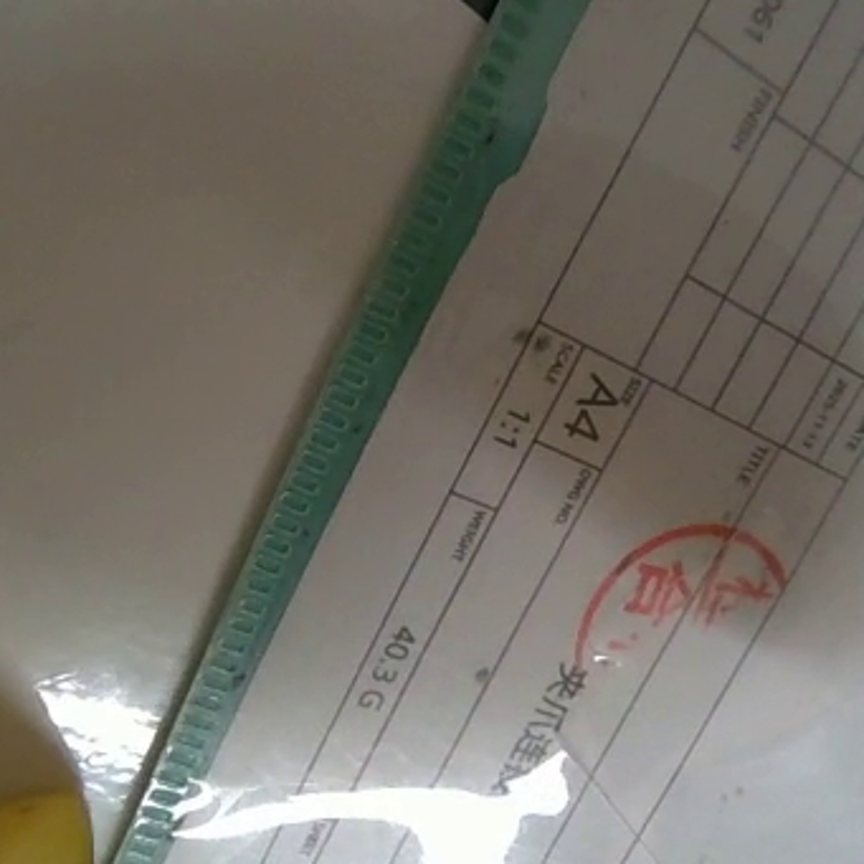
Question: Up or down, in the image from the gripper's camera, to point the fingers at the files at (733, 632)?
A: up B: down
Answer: A: up

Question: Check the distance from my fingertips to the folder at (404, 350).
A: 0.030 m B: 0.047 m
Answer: B: 0.047 m

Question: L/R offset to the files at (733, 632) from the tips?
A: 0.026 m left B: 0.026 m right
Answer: B: 0.026 m right

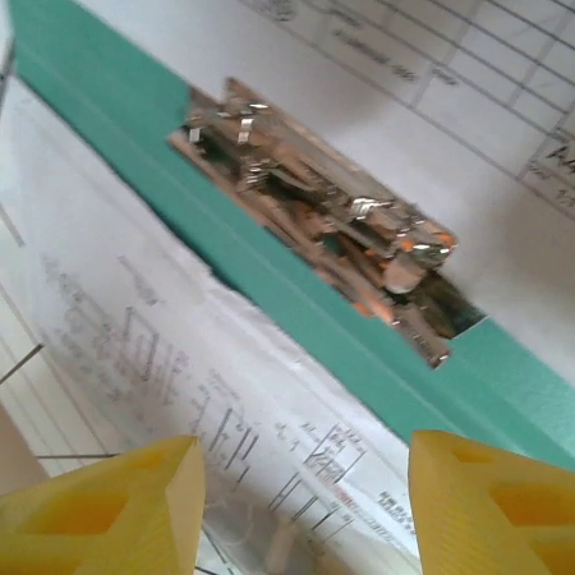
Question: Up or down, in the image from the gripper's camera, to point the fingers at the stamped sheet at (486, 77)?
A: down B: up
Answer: B: up

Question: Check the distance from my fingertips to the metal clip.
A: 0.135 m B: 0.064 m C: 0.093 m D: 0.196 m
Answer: B: 0.064 m

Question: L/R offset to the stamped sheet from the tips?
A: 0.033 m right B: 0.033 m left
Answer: A: 0.033 m right

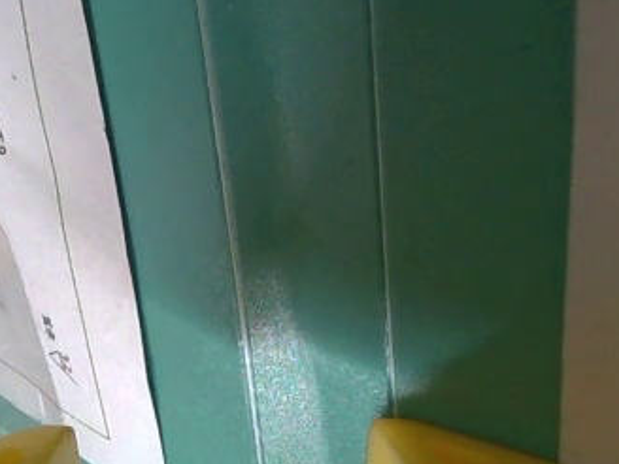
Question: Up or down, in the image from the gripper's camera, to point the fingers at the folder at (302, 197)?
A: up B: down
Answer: A: up

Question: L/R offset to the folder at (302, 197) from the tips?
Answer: 0.008 m right

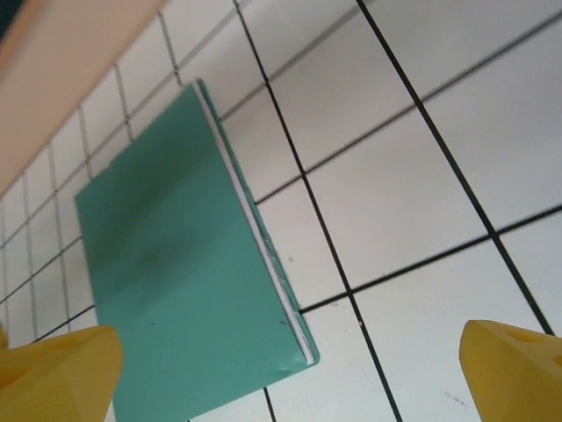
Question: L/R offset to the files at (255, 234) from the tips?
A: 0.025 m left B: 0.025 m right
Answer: A: 0.025 m left

